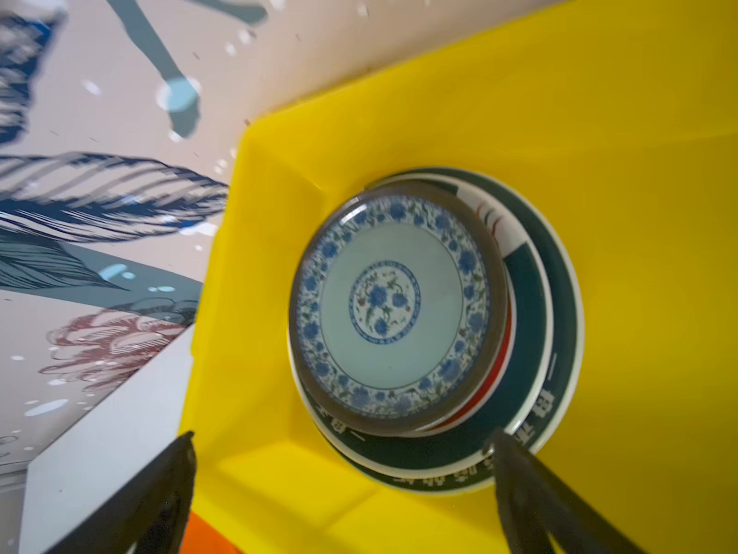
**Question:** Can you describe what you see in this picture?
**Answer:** A stack of plates, topped by one with a blue floral pattern, sits inside a yellow bin, with a patterned surface of feather-like and coral-like designs beyond it and dark gripper fingers at the bottom edge.

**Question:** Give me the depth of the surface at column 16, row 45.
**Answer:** approximately 14.9 cm

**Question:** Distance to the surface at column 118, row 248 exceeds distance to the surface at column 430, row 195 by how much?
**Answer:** approximately 6.7 cm

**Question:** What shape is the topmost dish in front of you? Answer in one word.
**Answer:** Round

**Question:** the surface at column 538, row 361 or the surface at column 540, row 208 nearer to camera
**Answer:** the surface at column 538, row 361

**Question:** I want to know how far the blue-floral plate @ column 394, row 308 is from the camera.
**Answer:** approximately 21.4 cm

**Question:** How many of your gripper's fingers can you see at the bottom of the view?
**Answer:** Two fingers

